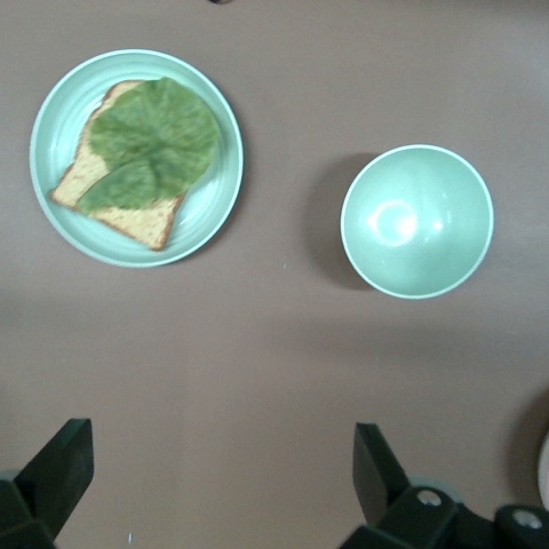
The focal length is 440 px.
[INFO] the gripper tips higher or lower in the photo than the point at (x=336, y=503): higher
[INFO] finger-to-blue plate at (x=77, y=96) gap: 380 millimetres
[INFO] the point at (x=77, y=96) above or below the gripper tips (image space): above
